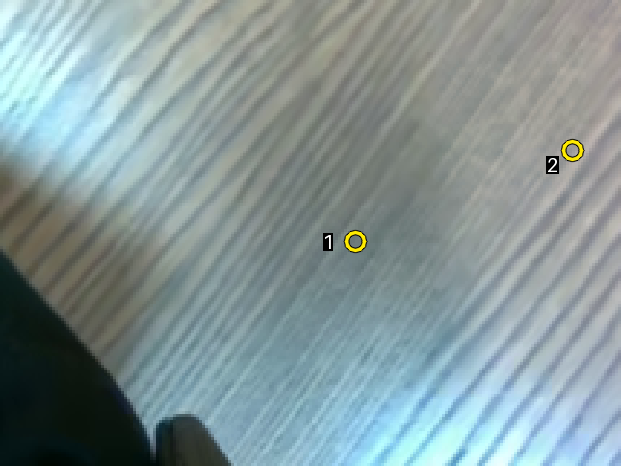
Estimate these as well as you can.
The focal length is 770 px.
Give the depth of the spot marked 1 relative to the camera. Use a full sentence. From the lens, the spot marked 1 is about 0.290m away.
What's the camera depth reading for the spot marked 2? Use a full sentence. The photo places the spot marked 2 at a depth of 0.304m.
